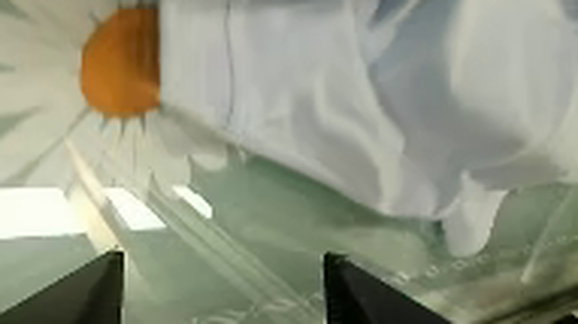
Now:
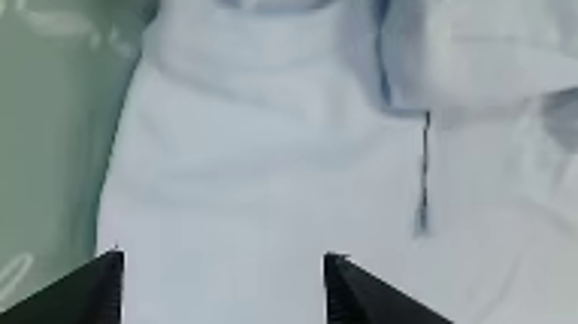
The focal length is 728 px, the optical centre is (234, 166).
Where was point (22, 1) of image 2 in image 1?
out of view
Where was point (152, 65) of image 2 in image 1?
out of view
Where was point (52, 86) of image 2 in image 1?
out of view
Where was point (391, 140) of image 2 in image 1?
out of view
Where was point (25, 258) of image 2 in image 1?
out of view
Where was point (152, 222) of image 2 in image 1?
out of view
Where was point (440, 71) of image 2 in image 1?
out of view
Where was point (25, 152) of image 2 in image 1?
out of view
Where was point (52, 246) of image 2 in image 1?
out of view
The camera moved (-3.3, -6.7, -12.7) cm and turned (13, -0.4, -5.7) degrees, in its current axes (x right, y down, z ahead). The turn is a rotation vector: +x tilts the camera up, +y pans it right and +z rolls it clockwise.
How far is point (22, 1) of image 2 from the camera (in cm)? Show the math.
In image 1: out of view, so can't triangulate
Estimated depth ≈ 22.9 cm
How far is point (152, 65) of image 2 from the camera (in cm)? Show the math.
In image 1: out of view, so can't triangulate
Estimated depth ≈ 26.6 cm
